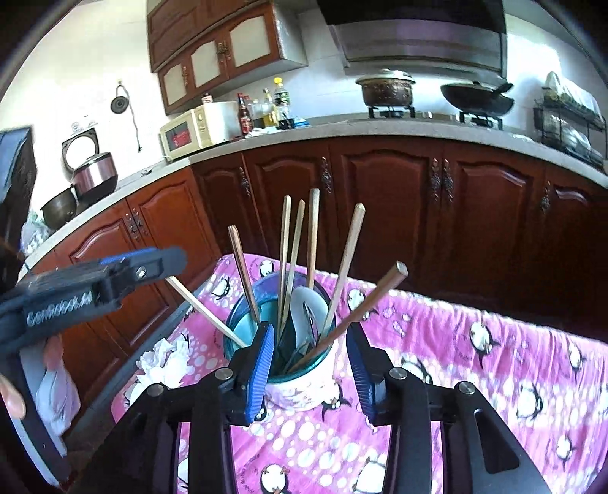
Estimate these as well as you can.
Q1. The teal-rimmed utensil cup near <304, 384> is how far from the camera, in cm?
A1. 20.4 cm.

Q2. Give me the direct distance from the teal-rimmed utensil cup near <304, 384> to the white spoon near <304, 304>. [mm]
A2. It's about 83 mm.

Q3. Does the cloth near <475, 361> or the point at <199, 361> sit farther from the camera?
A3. Farther: the point at <199, 361>

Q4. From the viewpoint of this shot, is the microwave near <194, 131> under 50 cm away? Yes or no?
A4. no

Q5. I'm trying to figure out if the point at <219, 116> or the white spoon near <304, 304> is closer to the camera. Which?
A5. The white spoon near <304, 304> is in front.

